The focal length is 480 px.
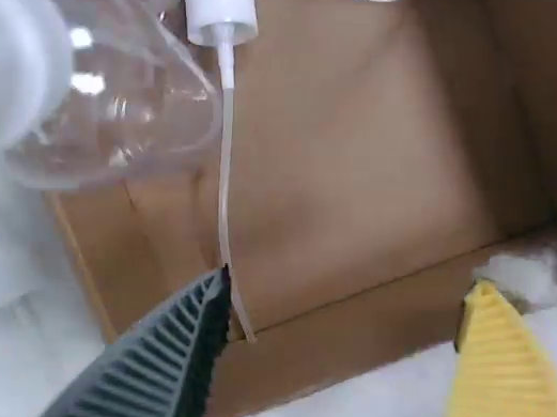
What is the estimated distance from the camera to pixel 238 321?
170 millimetres

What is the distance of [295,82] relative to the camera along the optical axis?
15.7 centimetres

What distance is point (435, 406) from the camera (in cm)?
18.0

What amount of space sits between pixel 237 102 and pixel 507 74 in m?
0.089

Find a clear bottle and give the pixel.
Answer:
(108, 111)

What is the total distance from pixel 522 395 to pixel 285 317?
0.307 feet

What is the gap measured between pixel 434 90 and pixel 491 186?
38 millimetres

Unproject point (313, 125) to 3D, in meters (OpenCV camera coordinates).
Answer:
(0.012, -0.027, 0.159)

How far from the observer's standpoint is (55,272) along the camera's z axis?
17.0cm

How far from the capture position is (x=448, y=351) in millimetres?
175

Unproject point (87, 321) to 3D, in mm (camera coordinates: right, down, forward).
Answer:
(-69, 41, 174)

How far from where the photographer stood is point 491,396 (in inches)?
3.51

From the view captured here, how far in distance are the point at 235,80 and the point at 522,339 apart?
108 mm

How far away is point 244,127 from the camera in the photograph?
15.9 cm

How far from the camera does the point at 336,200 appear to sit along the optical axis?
164 millimetres

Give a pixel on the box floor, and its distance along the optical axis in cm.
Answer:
[374,165], 16.2 cm
